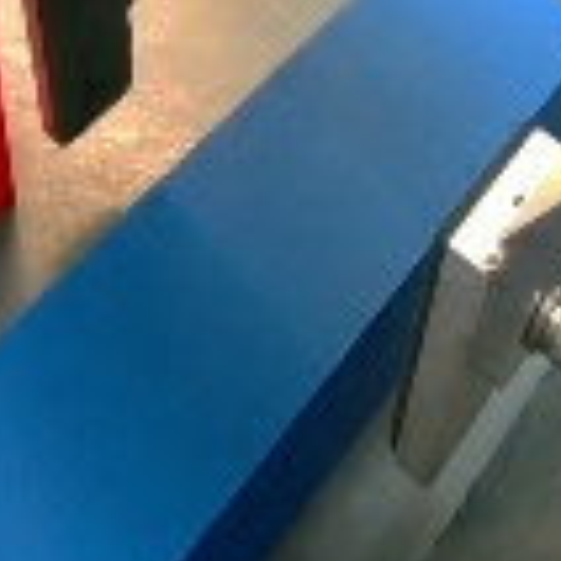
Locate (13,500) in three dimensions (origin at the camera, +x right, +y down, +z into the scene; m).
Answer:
(-0.034, 0.021, 0.102)

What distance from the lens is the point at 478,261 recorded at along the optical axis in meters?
0.111

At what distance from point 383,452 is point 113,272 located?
0.202 feet

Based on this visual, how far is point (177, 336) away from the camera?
0.118 metres

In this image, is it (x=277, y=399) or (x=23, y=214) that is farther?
(x=23, y=214)

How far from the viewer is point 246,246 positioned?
0.128 meters

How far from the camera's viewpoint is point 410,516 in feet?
0.495

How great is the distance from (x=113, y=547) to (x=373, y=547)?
60 mm

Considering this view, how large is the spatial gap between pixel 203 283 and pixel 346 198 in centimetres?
2.7

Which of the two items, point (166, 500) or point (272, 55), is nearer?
point (166, 500)

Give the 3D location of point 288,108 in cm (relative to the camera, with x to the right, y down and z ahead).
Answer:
(0.1, -2.2, 14.4)

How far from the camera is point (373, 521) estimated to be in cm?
14.9

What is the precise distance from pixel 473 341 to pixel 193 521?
1.73 inches

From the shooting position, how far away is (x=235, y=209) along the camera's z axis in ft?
0.431

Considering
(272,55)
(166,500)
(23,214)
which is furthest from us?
(272,55)

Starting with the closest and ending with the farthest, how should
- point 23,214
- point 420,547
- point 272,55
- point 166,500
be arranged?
point 166,500, point 420,547, point 23,214, point 272,55

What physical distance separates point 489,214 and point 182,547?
0.171 ft

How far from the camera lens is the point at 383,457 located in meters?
0.156

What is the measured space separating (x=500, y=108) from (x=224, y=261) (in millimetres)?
56

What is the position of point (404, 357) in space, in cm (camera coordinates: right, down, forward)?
(2.3, 1.1, 15.5)

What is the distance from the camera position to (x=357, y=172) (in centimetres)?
13.9

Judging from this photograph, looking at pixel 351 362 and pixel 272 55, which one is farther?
pixel 272 55

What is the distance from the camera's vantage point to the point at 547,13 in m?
0.166
